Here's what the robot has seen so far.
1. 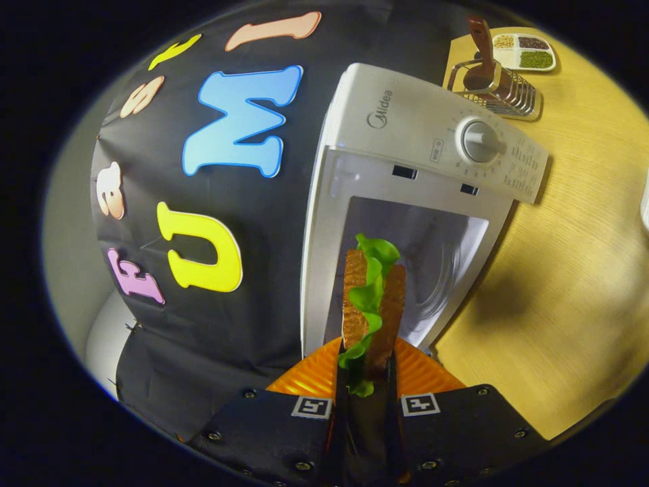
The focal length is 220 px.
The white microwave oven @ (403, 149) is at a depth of 13.0cm.
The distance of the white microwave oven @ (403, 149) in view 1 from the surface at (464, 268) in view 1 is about 20.9cm.
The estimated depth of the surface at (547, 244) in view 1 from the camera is 14.8cm.
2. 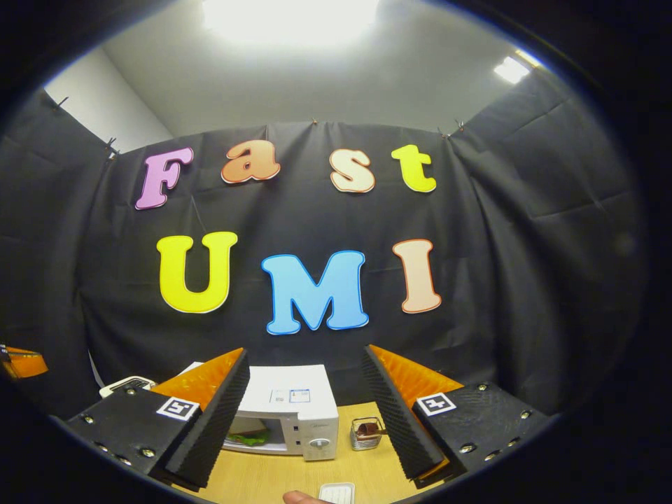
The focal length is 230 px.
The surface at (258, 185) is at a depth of 75.3cm.
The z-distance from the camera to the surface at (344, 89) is 148.5cm.
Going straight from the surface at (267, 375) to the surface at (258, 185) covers 71.4cm.
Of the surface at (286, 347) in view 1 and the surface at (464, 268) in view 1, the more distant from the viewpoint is the surface at (286, 347) in view 1.
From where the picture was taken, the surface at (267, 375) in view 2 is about 50.8cm away.
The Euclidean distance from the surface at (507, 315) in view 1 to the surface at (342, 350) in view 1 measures 24.7cm.
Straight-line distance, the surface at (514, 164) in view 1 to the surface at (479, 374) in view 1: 33.2cm.
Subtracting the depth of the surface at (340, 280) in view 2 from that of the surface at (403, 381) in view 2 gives -66.0cm.
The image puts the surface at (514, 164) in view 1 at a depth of 13.0cm.
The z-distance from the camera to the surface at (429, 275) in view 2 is 82.9cm.
